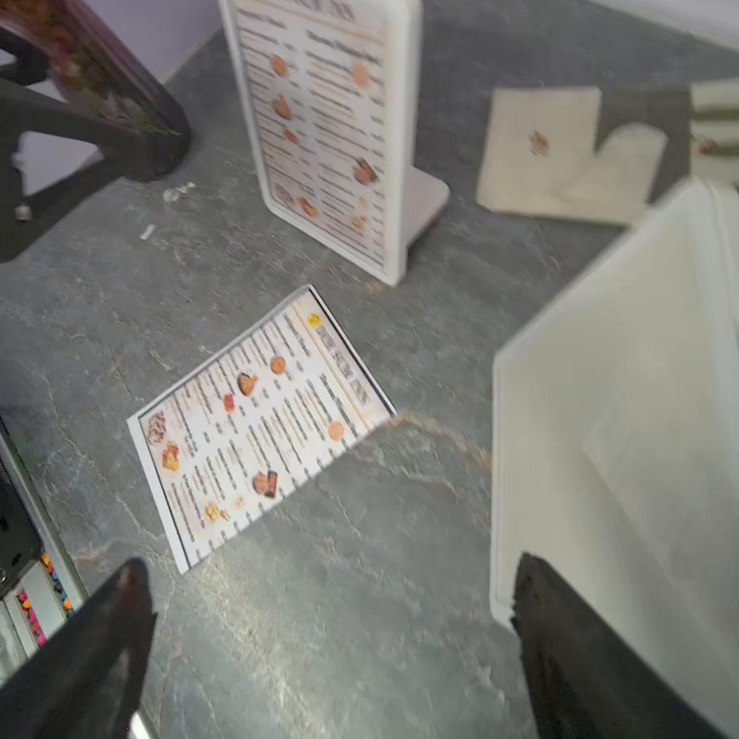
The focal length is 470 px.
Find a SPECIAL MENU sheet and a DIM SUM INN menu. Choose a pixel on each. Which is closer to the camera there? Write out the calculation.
SPECIAL MENU sheet: pixel (309, 36), depth ≈ 30.3 cm
DIM SUM INN menu: pixel (244, 430), depth ≈ 40.6 cm
Comparison: 30.3 < 40.6
Closer to the camera: SPECIAL MENU sheet
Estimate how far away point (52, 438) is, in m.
0.454
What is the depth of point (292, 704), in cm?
32.1
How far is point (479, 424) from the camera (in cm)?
35.8
